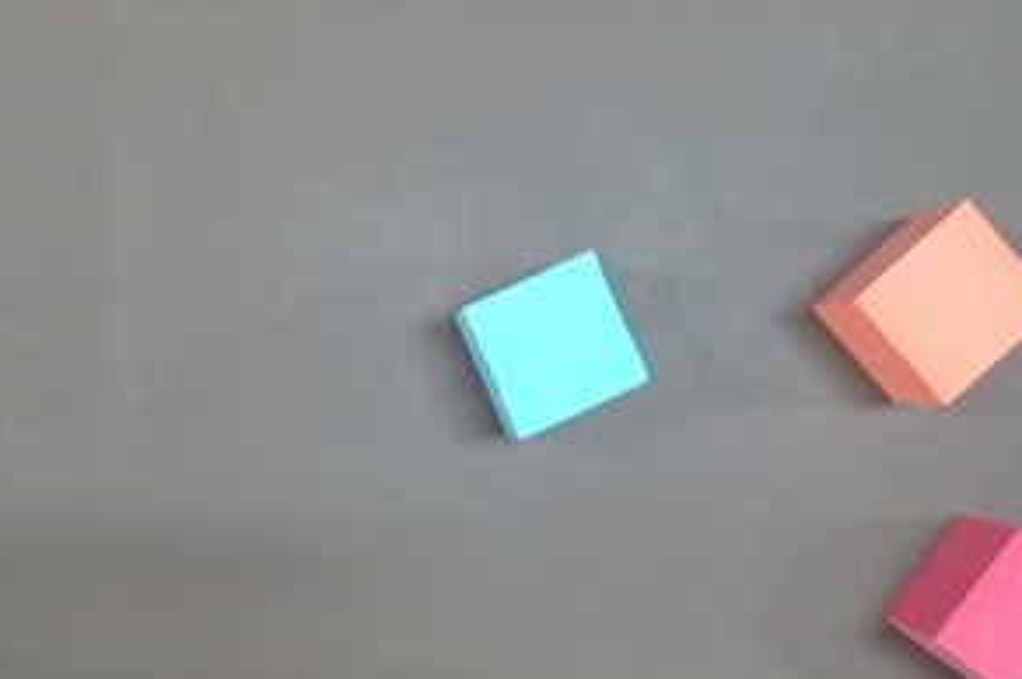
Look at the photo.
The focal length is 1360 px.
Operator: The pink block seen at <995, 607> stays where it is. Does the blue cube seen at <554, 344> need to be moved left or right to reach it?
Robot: right
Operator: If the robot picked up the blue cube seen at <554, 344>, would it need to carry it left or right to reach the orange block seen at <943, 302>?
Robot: right
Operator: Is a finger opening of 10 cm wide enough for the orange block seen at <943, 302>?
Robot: yep
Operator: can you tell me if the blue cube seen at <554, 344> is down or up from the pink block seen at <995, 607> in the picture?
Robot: up
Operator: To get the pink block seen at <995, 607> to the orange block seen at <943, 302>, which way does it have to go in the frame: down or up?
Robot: up
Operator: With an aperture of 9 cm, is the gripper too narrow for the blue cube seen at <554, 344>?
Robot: nope
